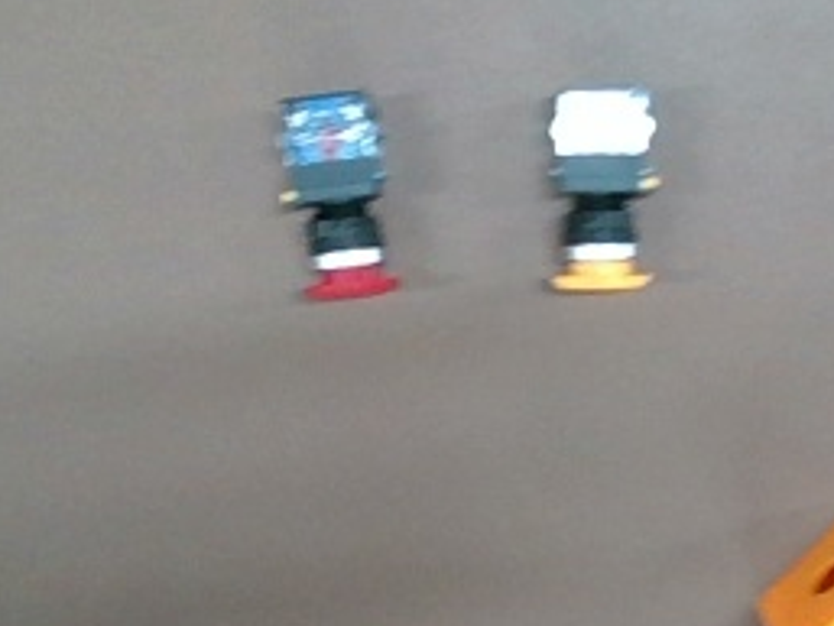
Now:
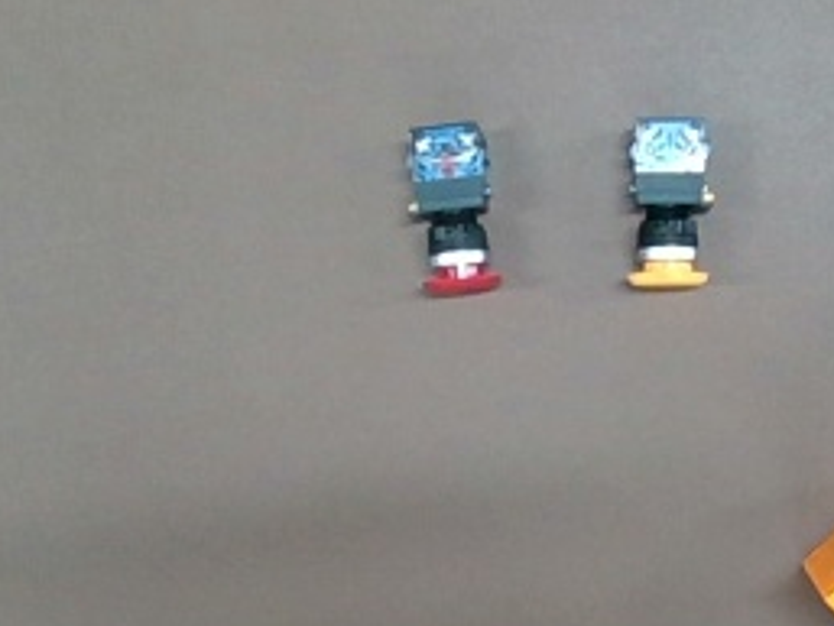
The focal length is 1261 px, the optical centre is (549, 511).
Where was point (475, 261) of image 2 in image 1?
[367, 261]
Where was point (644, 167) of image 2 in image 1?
[570, 147]
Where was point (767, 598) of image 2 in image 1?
out of view
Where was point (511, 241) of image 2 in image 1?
[410, 232]
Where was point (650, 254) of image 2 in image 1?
[579, 253]
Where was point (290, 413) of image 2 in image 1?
[151, 439]
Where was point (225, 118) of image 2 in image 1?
[51, 82]
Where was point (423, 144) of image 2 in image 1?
[298, 119]
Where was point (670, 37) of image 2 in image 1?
out of view
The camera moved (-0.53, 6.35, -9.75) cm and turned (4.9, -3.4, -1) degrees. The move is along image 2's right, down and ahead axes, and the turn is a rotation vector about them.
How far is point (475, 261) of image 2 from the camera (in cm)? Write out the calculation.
Match in image 1: (367, 261)
Lens distortion: small
Corrected for the turn = (367, 261) rotated by (-4.9, 3.4, 1) degrees = (448, 370)
Parallax in y = 370 - 261 = 109 px
Pixels from centre = 370 - 511 = -141 px
Depth = (focal length * move down - pixels from centre * move ahead) / parallax = (1261 * 6.35 - (-141) * (-9.75)) / 109 = (8007.35 - 1374.75) / 109 = 6632.6 / 109 = 60.8 cm
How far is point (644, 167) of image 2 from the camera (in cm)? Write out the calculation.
Match in image 1: (570, 147)
Lens distortion: small
Corrected for the turn = (570, 147) rotated by (-4.9, 3.4, 1) degrees = (649, 262)
Parallax in y = 262 - 167 = 95 px
Pixels from centre = 262 - 511 = -249 px
Depth = (focal length * move down - pixels from centre * move ahead) / parallax = (1261 * 6.35 - (-249) * (-9.75)) / 95 = (8007.35 - 2427.75) / 95 = 5579.6 / 95 = 58.7 cm
